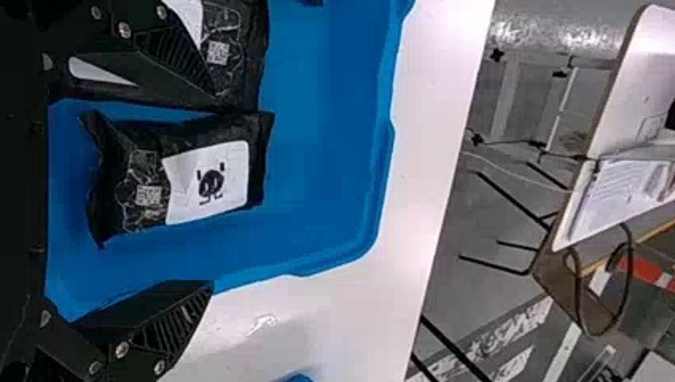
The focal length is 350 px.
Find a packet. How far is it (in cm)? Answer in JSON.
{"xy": [180, 180], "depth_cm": 21.6}
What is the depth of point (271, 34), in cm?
26.2
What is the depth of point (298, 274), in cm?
28.1
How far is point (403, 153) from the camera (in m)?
0.397
